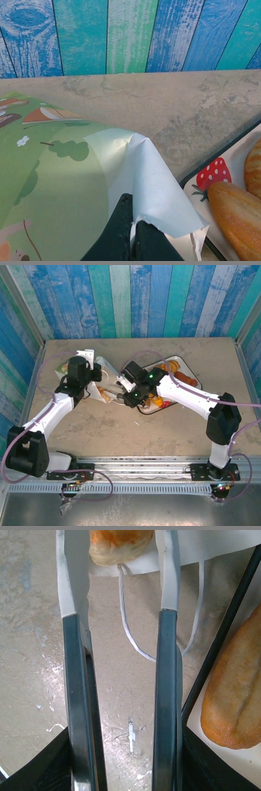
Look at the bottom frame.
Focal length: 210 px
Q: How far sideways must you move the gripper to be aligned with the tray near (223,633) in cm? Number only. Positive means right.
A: 9.0
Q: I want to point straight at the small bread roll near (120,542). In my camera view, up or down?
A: up
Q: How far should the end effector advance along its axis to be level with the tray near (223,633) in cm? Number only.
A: 11.5
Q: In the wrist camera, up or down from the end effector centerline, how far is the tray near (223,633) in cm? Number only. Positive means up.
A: 0.3
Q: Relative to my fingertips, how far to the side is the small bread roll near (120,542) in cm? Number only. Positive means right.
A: -0.5
